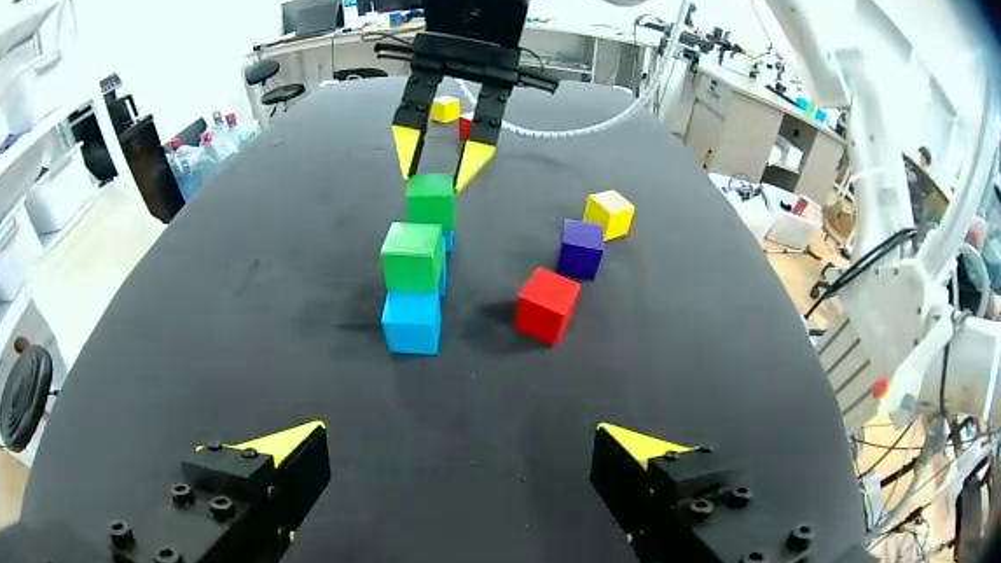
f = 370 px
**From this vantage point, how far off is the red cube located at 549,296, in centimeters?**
It's about 21 cm away.

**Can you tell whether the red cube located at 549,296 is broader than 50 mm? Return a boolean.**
False

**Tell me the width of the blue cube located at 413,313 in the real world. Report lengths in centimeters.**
About 3 cm.

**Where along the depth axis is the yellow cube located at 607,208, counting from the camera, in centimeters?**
The camera is 28 cm from the yellow cube located at 607,208.

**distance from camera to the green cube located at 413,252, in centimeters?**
Around 20 cm.

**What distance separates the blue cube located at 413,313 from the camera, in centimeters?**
Looks like 21 cm.

